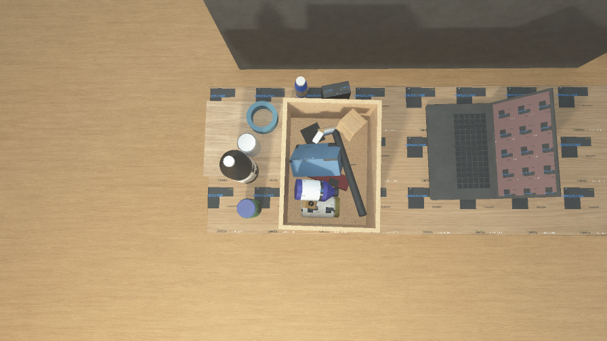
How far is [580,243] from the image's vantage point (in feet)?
6.597

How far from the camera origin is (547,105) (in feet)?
4.187

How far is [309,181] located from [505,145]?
2.267ft

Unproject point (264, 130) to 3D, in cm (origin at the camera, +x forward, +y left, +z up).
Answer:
(141.3, 13.5, 14.0)

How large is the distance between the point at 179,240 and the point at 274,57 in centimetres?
102.3

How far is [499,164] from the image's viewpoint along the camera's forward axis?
140.3cm

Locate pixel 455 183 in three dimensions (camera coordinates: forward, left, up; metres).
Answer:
(1.418, -0.529, -0.046)

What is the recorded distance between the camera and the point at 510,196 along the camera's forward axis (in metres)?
1.367

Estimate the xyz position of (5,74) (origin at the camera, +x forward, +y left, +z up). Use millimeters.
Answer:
(2156, 1578, 507)

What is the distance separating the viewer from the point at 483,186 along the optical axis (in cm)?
141.4

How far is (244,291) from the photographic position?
6.643 ft

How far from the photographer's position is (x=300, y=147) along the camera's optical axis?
53.25 inches

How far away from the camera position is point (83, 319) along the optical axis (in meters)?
2.029

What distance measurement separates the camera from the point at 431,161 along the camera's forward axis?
1427mm

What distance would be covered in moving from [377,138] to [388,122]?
0.252 metres

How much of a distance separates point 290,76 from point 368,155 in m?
0.894

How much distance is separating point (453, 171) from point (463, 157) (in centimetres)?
6.0

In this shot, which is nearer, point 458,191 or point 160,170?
point 458,191

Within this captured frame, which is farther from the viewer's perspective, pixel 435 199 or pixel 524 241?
pixel 524 241

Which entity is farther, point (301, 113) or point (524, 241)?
point (524, 241)

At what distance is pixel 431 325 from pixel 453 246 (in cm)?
39.7
